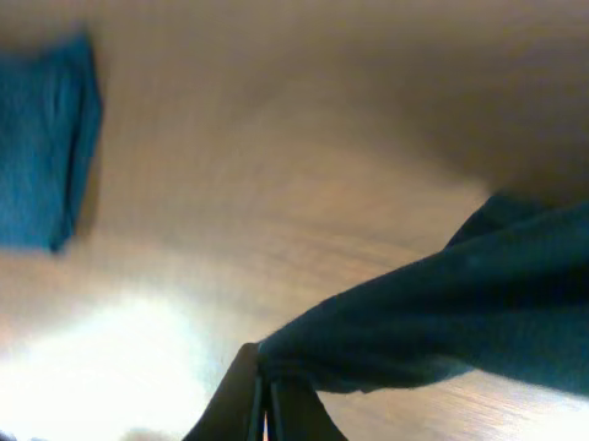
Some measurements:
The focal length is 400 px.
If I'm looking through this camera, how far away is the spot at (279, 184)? 38.1 cm
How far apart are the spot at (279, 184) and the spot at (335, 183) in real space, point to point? 5.5 cm
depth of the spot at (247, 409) 6.2 cm
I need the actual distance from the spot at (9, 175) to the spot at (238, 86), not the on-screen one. 31.2 cm
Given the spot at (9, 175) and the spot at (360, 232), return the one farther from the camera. The spot at (9, 175)
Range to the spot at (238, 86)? 39.9 cm
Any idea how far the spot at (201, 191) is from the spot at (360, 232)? 17.0 cm
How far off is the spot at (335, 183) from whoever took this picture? 36.2 cm
